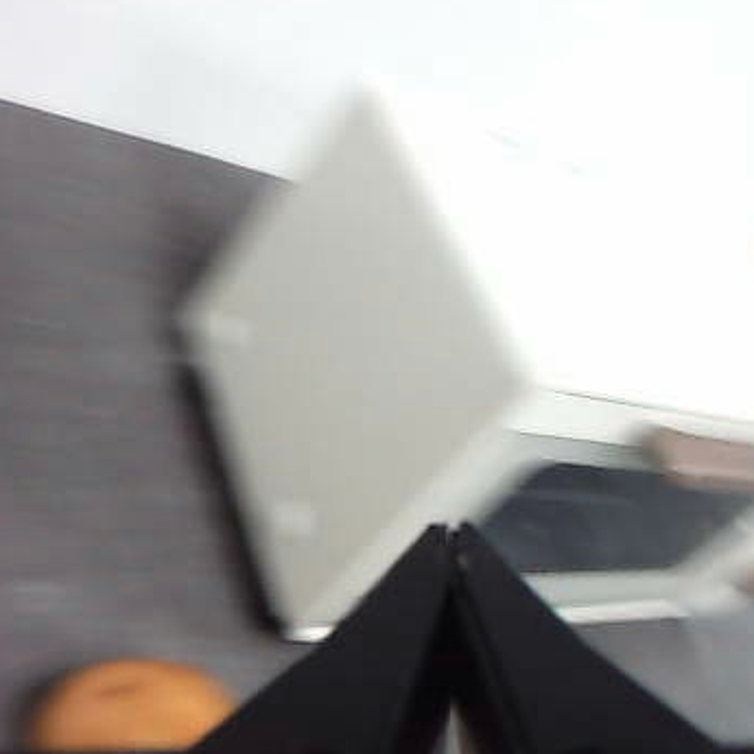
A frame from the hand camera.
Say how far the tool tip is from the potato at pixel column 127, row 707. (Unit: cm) 26.3
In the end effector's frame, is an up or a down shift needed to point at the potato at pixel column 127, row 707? down
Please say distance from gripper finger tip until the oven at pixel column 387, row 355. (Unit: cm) 28.1
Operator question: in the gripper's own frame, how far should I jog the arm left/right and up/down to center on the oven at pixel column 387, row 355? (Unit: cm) 2.6 to the left, then 6.9 down
